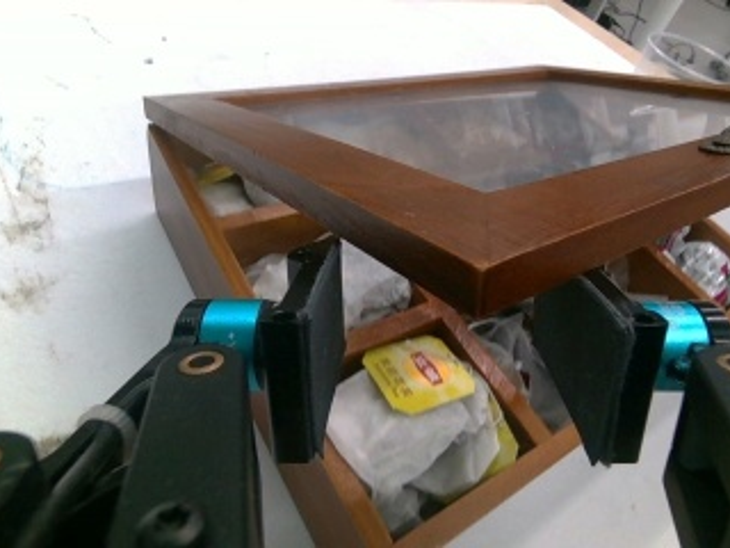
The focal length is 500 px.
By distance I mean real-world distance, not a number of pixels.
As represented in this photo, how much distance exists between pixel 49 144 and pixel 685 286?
1.075 ft

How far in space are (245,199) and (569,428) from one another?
0.511 ft

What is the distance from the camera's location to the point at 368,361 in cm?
16.3

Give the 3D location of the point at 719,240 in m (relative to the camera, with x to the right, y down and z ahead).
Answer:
(0.197, -0.018, 0.261)

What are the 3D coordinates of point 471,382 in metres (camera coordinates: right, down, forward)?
(0.036, 0.036, 0.164)

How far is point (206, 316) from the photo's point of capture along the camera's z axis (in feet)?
0.27

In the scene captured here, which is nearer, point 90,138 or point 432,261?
point 432,261

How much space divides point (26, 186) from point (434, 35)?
0.38 m

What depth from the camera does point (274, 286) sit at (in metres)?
0.18

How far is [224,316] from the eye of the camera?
81mm

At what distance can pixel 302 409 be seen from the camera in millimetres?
78

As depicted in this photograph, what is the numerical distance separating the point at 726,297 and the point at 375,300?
0.614 feet

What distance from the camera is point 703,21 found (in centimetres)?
308.7

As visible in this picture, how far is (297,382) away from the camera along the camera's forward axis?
7.7 cm

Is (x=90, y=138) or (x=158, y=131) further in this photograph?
(x=90, y=138)

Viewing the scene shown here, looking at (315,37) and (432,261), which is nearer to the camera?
(432,261)

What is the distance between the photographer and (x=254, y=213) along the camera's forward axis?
7.62 inches
